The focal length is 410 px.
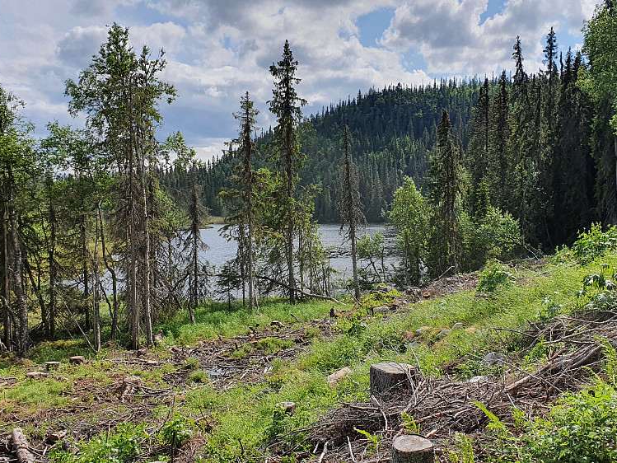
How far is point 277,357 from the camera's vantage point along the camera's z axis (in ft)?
39.0

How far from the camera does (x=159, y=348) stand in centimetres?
1685

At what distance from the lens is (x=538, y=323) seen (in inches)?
195

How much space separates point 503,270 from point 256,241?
19.1 m

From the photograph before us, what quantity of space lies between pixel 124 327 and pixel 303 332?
41.3 ft

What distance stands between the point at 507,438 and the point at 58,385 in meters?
12.2

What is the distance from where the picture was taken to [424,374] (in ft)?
15.7

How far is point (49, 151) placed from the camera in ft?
56.4

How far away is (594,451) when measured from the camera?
239cm

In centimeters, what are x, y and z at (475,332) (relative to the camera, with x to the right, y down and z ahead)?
(251, 151, 595)

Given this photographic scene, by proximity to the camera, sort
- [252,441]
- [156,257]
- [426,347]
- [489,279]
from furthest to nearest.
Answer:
[156,257] → [489,279] → [426,347] → [252,441]

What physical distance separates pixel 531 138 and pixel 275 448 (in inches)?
1563

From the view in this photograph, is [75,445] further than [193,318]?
No

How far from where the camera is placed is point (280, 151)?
23.8 meters

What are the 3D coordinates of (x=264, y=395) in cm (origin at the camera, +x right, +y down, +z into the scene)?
(-84, 314, 787)

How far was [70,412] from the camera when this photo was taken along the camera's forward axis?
9169mm

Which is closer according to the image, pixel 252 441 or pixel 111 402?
pixel 252 441

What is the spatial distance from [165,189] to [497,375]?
19880 millimetres

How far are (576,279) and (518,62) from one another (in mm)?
40405

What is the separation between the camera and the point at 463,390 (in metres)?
3.93

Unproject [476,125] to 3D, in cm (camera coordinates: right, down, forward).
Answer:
(1873, -1177, 4412)

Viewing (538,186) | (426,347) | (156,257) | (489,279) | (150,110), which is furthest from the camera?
(538,186)

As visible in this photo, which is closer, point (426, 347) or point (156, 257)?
point (426, 347)
